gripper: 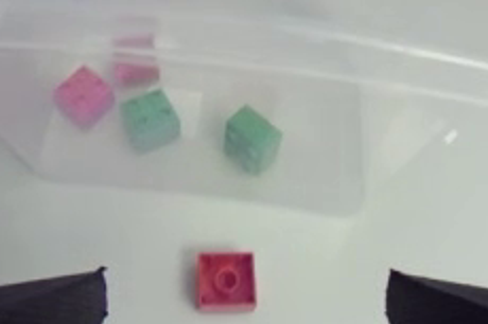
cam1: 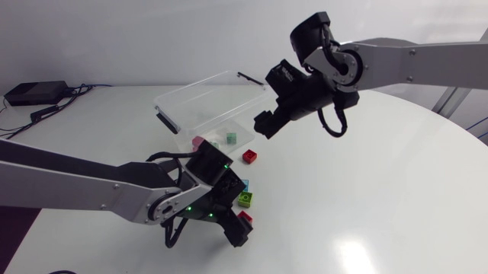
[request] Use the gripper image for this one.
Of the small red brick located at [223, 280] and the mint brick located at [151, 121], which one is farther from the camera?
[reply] the small red brick
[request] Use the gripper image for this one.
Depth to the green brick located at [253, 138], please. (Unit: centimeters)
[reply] 23.2 centimeters
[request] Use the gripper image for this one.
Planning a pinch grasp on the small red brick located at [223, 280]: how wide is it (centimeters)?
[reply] 3.4 centimeters
